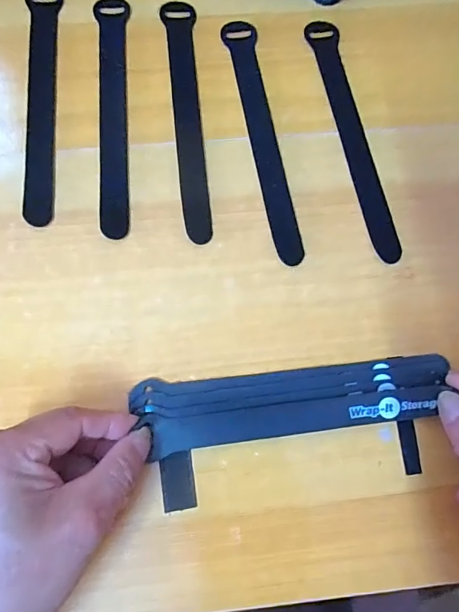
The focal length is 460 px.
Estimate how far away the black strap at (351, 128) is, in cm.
33.2
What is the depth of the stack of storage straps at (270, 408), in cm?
28.3
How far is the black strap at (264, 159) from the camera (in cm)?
32.8
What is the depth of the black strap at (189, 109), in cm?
32.9
